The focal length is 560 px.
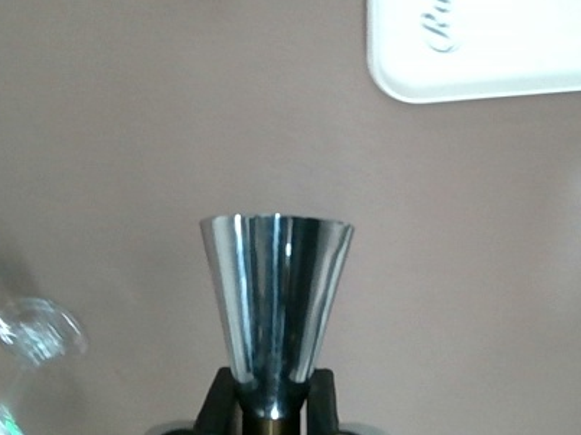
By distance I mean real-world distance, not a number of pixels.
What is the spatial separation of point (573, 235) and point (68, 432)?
0.490m

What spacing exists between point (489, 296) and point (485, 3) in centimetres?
24.2

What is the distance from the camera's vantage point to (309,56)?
0.364 meters

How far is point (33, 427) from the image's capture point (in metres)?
0.534

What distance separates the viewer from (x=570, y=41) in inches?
14.25

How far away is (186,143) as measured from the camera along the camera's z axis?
39.3 cm

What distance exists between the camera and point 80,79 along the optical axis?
14.47 inches

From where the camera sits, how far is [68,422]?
0.532m

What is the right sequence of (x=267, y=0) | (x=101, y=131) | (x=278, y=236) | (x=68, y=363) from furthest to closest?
(x=68, y=363), (x=101, y=131), (x=267, y=0), (x=278, y=236)

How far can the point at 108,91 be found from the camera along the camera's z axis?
0.372 meters

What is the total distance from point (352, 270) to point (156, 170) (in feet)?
0.565

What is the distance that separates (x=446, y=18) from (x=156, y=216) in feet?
0.810

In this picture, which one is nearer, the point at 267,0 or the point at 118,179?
the point at 267,0

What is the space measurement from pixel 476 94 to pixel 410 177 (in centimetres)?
7.6

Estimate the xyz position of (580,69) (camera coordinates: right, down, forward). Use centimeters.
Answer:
(19.7, -10.1, 37.2)

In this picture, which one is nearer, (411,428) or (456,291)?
(456,291)

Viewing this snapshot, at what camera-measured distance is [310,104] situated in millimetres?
381

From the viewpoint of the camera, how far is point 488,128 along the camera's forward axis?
15.52 inches

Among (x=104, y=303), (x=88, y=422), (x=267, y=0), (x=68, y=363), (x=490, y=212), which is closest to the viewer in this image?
(x=267, y=0)

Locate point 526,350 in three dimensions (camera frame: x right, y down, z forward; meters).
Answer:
(0.217, 0.123, 0.506)

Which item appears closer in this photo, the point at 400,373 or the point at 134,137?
the point at 134,137

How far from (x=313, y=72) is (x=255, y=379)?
27.1 cm

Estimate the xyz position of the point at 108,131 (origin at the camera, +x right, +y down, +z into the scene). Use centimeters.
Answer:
(-12.5, -5.9, 38.6)
